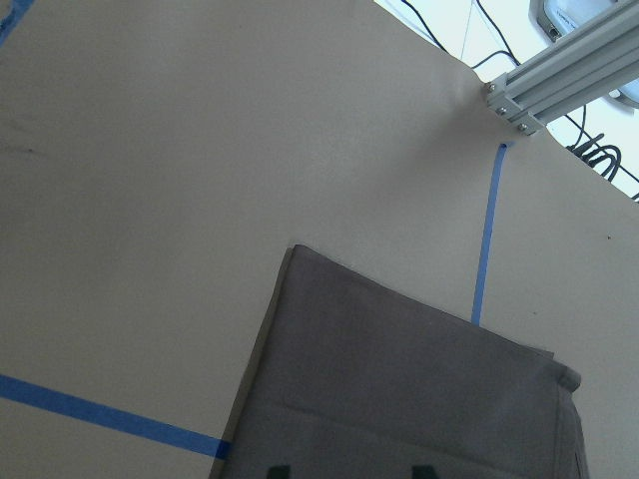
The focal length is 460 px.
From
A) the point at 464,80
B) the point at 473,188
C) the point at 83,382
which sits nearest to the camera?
the point at 83,382

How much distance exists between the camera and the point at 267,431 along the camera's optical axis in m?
0.29

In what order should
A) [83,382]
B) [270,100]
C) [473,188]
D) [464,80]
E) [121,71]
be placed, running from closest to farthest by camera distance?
1. [83,382]
2. [121,71]
3. [270,100]
4. [473,188]
5. [464,80]

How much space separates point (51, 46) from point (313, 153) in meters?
0.18

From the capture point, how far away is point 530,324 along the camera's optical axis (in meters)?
0.43

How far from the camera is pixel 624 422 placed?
0.47m

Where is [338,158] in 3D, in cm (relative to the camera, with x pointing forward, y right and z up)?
(37.2, 1.5, 6.7)

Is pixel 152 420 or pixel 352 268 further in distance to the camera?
pixel 352 268

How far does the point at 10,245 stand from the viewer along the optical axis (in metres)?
0.25

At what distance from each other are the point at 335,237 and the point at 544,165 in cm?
29.1

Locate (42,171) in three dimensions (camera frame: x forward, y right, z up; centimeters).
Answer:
(26.6, -15.9, 4.1)

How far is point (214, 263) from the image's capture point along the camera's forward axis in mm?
301

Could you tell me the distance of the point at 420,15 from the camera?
2.072 feet

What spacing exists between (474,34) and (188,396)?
64.5cm

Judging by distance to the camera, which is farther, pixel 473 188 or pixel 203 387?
pixel 473 188

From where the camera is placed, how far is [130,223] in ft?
0.93

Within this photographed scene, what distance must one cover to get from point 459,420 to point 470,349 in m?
0.06

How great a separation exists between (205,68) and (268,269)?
0.497ft

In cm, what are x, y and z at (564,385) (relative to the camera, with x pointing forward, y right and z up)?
(43.5, 23.0, -13.5)

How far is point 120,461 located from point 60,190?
15.6 cm

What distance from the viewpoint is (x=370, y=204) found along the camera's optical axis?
377mm

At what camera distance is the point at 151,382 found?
0.874 ft

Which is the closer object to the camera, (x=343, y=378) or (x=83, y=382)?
(x=83, y=382)
